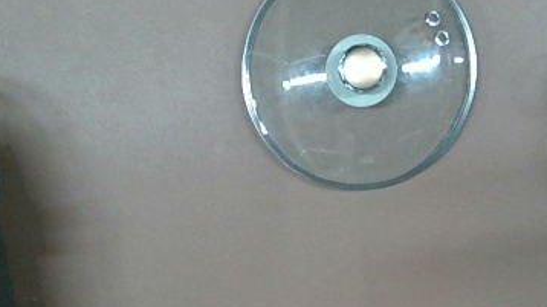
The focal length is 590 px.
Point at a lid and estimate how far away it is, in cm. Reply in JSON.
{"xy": [298, 109], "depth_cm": 62.1}
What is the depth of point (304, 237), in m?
0.644
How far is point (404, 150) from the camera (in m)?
0.628
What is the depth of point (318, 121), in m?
0.623
